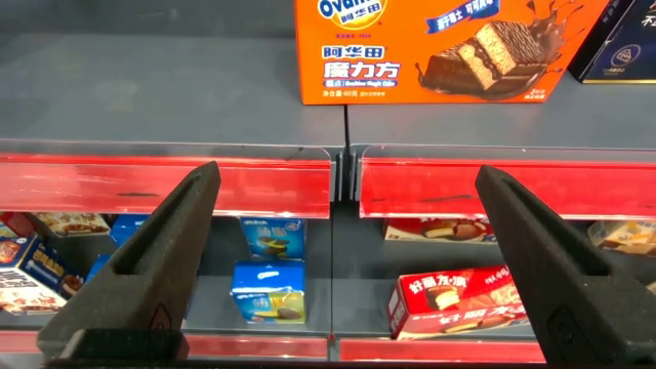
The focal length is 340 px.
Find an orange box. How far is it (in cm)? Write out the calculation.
Location: (431, 51)
Opposite edges: (297, 52), (576, 52)
Apparent size = 576 - 297 = 279 px
True size ~ 17.5 cm
Distance = focal length * true size / apparent size = 340 * 17.5 / 279 = 21.3 cm
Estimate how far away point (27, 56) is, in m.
0.277
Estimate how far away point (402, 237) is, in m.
0.618
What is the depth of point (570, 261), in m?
0.080
